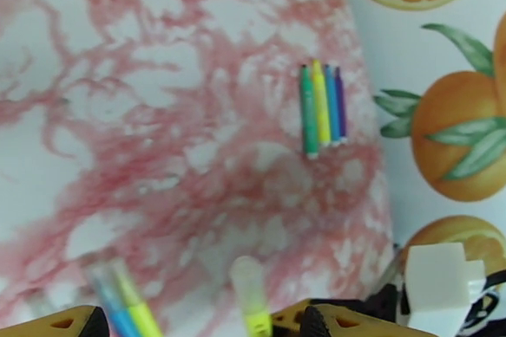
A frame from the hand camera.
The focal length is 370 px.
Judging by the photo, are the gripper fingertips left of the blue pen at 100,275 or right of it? right
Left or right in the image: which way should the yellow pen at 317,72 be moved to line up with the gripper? left
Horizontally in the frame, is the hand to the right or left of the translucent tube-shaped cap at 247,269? left
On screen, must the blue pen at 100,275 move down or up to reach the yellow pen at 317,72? up
